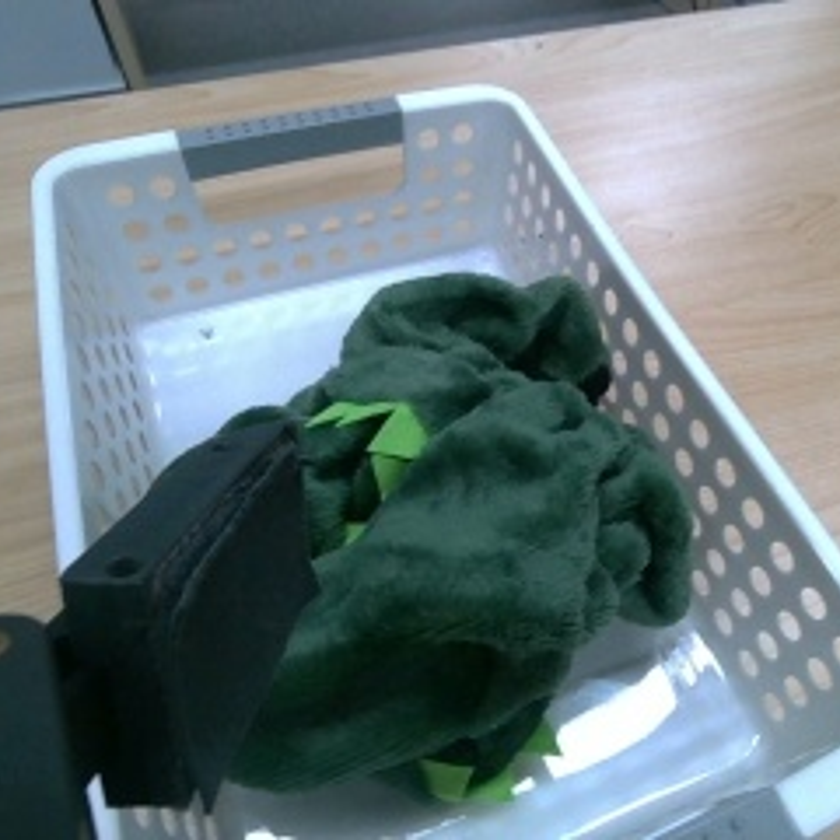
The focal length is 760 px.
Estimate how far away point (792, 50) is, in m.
0.475
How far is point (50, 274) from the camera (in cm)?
21.8
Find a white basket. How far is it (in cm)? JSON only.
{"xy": [743, 719], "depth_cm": 23.2}
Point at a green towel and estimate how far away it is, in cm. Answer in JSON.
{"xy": [519, 540], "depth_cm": 16.5}
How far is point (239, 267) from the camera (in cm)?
30.0
